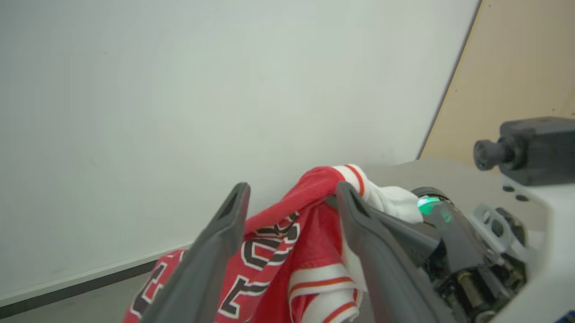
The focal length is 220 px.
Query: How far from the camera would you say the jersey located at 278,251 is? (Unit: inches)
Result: Approximately 4.8 inches.
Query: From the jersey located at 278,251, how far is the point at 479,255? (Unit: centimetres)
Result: approx 11.0 centimetres
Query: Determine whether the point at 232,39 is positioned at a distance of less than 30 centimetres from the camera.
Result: Nope.
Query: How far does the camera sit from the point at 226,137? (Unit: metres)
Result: The point at 226,137 sits about 0.645 metres away.
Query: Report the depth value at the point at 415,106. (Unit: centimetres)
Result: It's about 135.5 centimetres away.
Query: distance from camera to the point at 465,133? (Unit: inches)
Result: It's roughly 50.9 inches from the lens.
